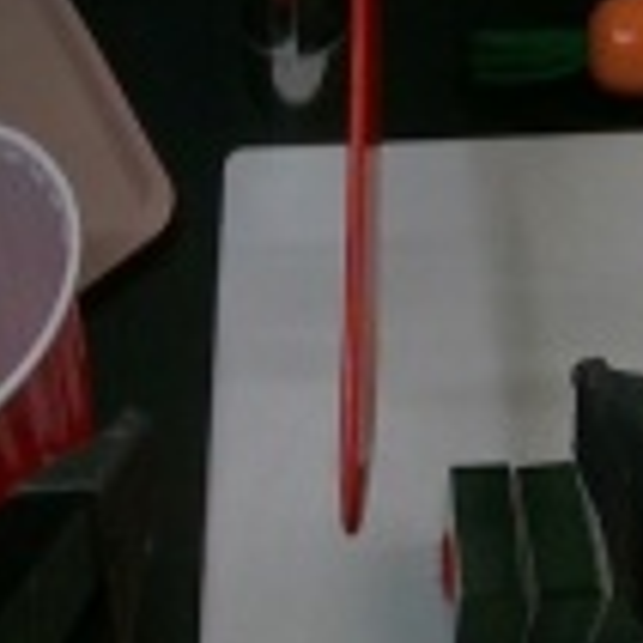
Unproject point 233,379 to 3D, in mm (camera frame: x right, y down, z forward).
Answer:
(-36, 17, 385)

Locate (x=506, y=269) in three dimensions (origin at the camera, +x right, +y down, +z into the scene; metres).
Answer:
(0.081, -0.017, 0.407)

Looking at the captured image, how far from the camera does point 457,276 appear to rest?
0.407 meters

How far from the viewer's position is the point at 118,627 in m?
0.126

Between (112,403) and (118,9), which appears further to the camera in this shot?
(118,9)

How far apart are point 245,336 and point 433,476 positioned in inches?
3.65

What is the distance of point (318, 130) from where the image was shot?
1.516 ft

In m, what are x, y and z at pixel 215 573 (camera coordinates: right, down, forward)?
(-0.038, 0.068, 0.342)

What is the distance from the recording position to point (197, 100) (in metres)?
0.478

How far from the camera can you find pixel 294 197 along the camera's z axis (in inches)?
17.18

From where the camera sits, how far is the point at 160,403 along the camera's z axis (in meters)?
0.382

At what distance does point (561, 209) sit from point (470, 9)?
12.8 centimetres

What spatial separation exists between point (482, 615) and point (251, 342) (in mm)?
139

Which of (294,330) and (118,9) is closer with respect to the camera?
(294,330)

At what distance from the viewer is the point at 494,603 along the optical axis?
0.970 feet

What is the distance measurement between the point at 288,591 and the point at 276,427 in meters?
0.055

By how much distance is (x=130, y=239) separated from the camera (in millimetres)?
417

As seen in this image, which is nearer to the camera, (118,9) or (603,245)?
(603,245)

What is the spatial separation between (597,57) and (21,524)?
0.403 m

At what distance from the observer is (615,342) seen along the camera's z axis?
0.386 m
